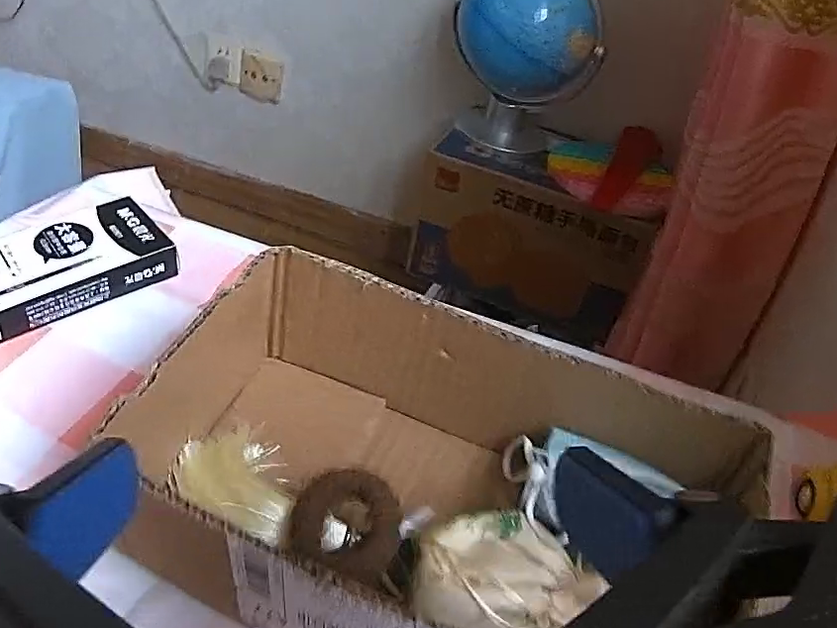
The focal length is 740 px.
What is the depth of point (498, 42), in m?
0.901
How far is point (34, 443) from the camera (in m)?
0.309
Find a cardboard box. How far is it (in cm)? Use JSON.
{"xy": [502, 235], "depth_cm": 99.3}
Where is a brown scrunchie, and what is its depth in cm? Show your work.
Position in the image: (365, 557)
Edge pixels: (297, 498), (398, 542)
Size in pixels = √((398 − 297)² + (542 − 498)²) = 110 px
True size ≈ 4.1 cm
Distance from the camera = focal length × true size ÷ size in pixels = 740 × 4.1 ÷ 110 = 27.6 cm
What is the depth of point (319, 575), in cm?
20.2
